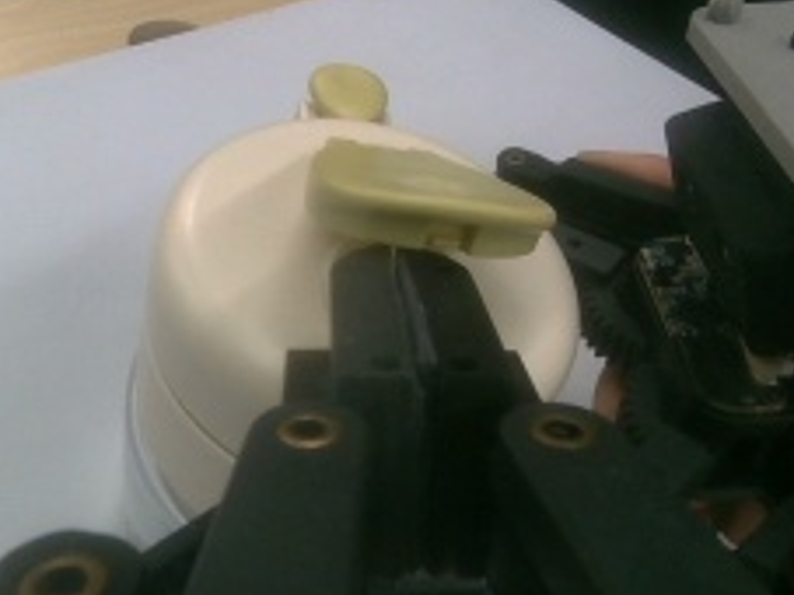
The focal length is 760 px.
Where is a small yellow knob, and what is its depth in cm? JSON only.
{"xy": [348, 89], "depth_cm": 17.3}
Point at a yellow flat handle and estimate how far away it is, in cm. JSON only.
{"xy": [417, 187], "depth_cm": 9.6}
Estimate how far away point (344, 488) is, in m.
0.063
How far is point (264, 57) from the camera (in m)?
0.388
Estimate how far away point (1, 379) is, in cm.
23.1
